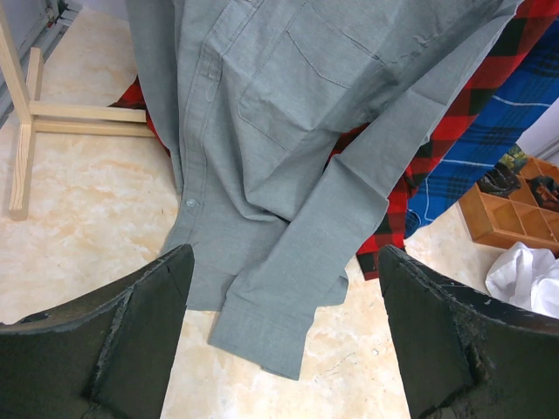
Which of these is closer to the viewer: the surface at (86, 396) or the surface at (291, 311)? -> the surface at (86, 396)
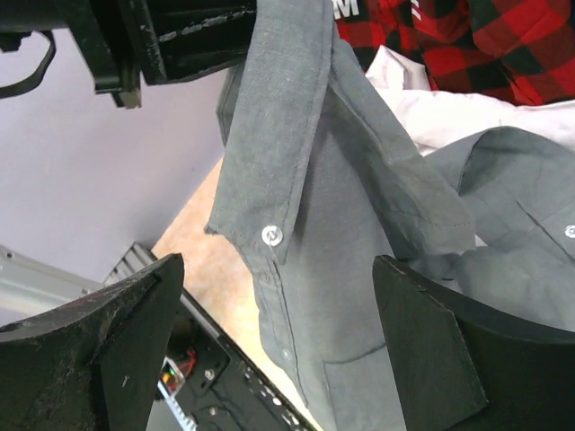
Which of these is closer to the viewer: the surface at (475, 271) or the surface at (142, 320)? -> the surface at (142, 320)
